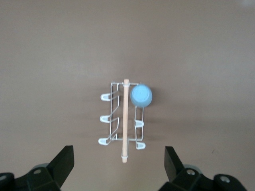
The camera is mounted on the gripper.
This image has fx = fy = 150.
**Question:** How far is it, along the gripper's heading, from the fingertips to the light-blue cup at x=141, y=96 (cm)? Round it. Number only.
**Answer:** 32

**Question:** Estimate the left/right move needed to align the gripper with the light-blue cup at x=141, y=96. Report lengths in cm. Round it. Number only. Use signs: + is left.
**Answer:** -5

